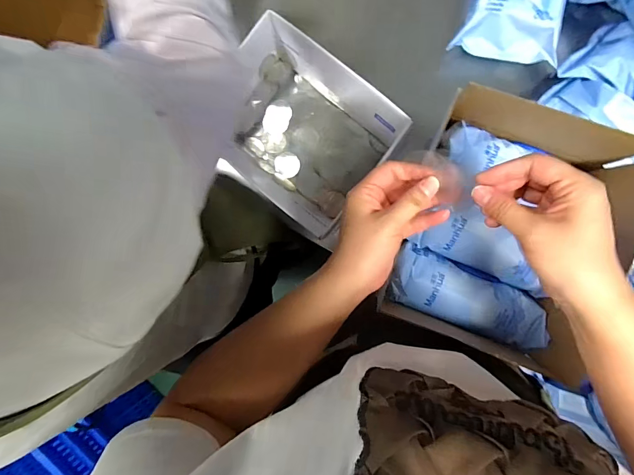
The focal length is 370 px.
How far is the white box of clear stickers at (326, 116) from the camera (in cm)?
54.2
